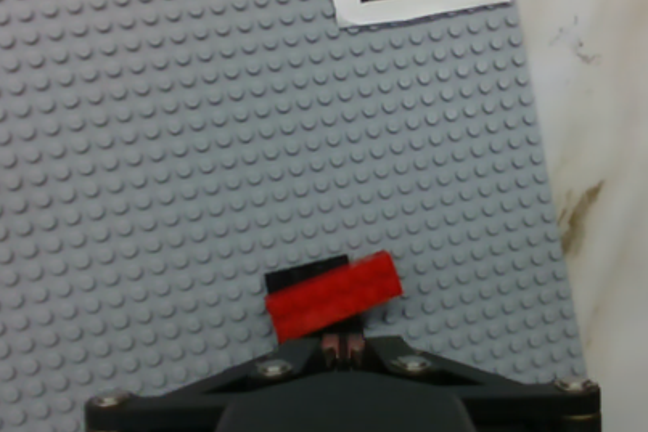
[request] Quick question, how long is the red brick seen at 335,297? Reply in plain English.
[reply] I'd guess 1.9 inches.
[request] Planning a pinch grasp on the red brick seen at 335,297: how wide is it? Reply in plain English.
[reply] Roughly 0.7 inches.
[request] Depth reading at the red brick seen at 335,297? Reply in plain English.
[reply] About 10.3 inches.
